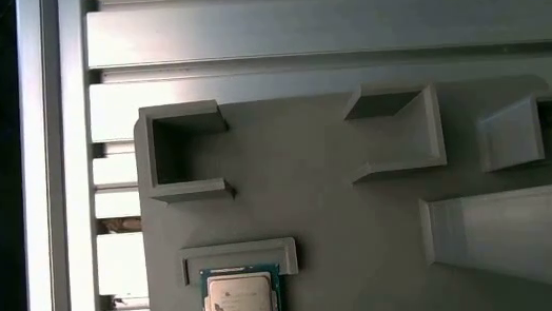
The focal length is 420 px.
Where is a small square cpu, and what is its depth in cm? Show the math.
Position in the image: (242, 295)
Endpoints: (204, 308), (280, 302)
Size in the image = √((280 − 204)² + (308 − 302)²) = 76 px
True size ≈ 3.6 cm
Distance = focal length × true size ÷ size in the image = 420 × 3.6 ÷ 76 = 19.9 cm
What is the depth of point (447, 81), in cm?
22.2
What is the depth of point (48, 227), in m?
0.214
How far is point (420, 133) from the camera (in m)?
0.186
